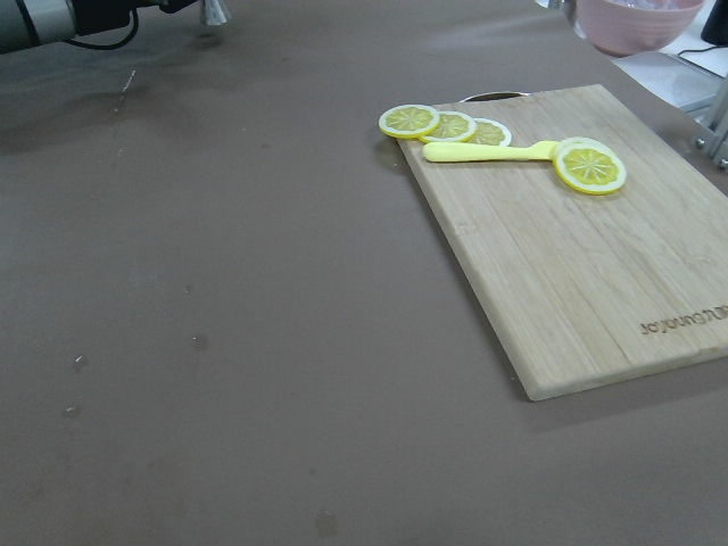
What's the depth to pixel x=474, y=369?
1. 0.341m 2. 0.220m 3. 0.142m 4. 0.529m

1

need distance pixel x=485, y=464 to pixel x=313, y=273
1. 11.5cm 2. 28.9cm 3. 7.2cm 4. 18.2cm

4

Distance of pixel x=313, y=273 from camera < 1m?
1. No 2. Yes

2

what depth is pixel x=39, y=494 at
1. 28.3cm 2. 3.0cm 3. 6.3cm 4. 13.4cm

1

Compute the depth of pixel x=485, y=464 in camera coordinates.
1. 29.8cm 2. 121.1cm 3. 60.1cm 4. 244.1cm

1

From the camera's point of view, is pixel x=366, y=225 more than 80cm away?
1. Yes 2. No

2

